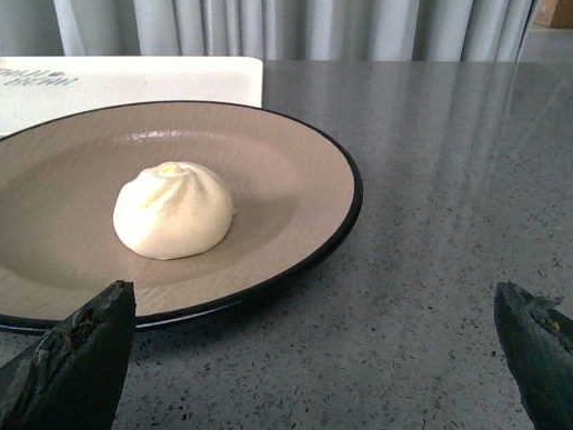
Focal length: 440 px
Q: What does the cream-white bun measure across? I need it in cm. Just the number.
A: 5.8
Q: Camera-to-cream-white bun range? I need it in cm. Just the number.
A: 20.9
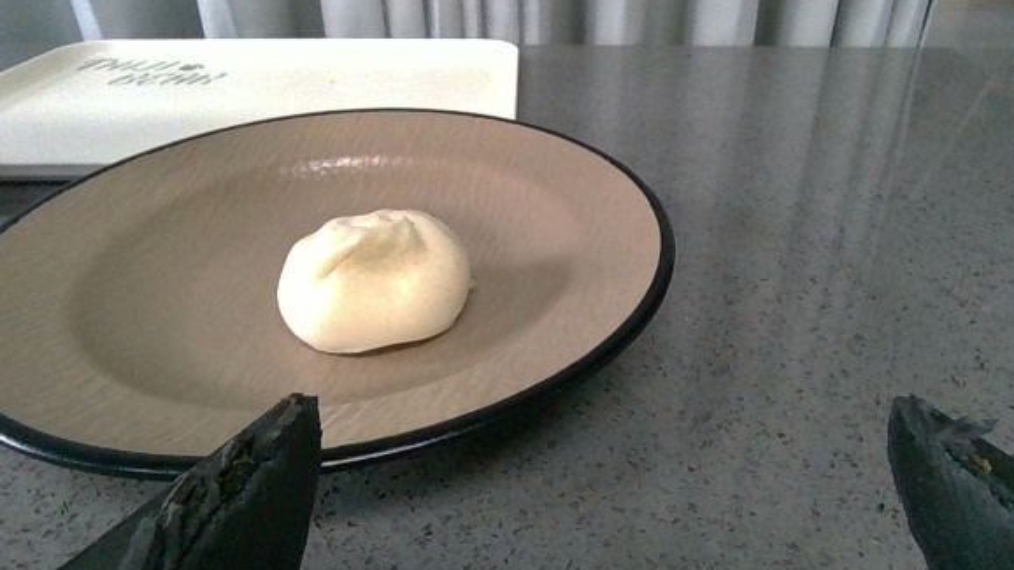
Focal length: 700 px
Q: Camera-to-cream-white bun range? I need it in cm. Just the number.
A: 20.9
